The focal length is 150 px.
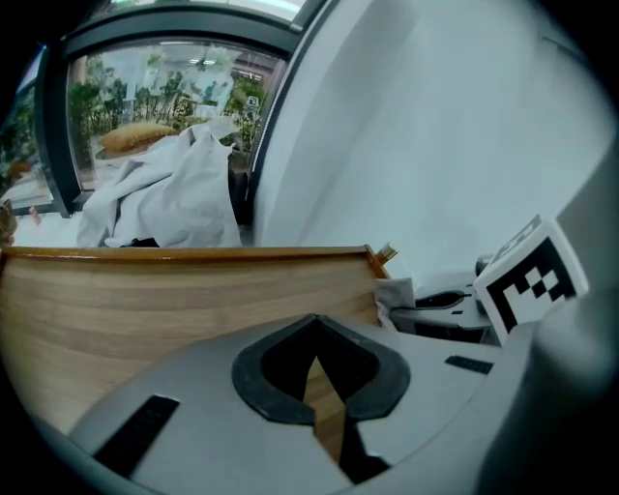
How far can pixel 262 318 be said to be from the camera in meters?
0.122

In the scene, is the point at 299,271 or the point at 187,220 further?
the point at 187,220

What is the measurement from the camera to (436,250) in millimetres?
208

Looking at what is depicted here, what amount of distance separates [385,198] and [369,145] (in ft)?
0.400

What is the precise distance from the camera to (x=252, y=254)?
0.147 metres

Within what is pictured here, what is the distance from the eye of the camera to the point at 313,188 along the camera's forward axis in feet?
1.018

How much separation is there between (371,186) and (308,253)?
20.4 centimetres

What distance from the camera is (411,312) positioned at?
13.5 centimetres

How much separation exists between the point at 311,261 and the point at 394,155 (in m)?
0.252

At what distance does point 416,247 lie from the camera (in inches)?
8.99

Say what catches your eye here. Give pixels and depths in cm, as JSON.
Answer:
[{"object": "cloth", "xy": [395, 296], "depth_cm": 16.8}]

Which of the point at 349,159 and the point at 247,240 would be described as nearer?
the point at 349,159

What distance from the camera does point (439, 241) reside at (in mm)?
203

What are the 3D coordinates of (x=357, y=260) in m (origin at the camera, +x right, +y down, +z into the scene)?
(0.073, 0.026, 0.232)

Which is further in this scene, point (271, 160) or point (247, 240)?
point (247, 240)

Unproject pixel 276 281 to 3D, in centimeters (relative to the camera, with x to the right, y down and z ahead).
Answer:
(-3.9, 4.0, 15.2)

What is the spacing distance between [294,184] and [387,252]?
218 millimetres

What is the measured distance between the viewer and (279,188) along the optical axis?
10.89 inches
